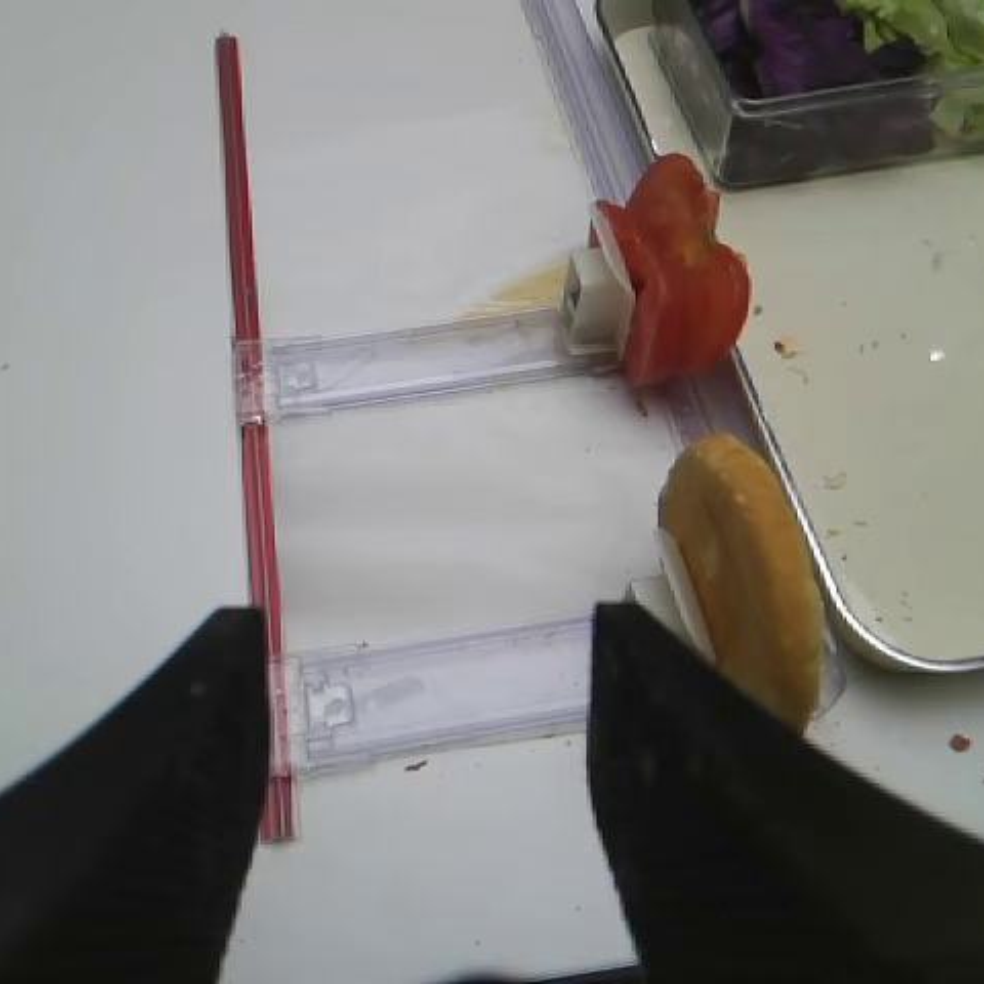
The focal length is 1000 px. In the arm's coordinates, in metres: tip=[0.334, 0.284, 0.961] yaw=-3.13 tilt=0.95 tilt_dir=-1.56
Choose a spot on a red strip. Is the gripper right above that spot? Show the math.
Red strip: pixel (249, 408)
Spot straight below the gripper: (423, 924)
Offset right in the image: about -0.067 m
Offset up in the image: about 0.187 m
Image right, in the arm's axes = (cos(yaw), sin(yaw)) = (cos(-3.13), sin(-3.13)) = (-1.000, -0.012)
Image up, in the arm's axes = (-sin(yaw), cos(yaw)) = (0.012, -1.000)
Move = offset right * image right + offset up * image up = -0.067 * (-1.000, -0.012) + 0.187 * (0.012, -1.000) = (0.069, -0.186) m
Goal = tip + move = (0.334, 0.284) + (0.069, -0.186) = (0.403, 0.098) m
Distance to move = sqrt(0.069^2 + (-0.186)^2) = 0.198 m
Lined up (within 0.02 m)? 0.198 >= 0.02, so no
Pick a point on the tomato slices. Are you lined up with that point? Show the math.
Tomato slices: pixel (679, 288)
Spot straight below the gripper: (423, 924)
Offset right in the image: about 0.093 m
Offset up in the image: about 0.197 m
Image right, in the arm's axes = (cos(yaw), sin(yaw)) = (cos(-3.13), sin(-3.13)) = (-1.000, -0.012)
Image up, in the arm's axes = (-sin(yaw), cos(yaw)) = (0.012, -1.000)
Move = offset right * image right + offset up * image up = 0.093 * (-1.000, -0.012) + 0.197 * (0.012, -1.000) = (-0.091, -0.198) m
Goal = tip + move = (0.334, 0.284) + (-0.091, -0.198) = (0.243, 0.086) m
Distance to move = sqrt((-0.091)^2 + (-0.198)^2) = 0.218 m
Lined up (within 0.02 m)? 0.218 >= 0.02, so no
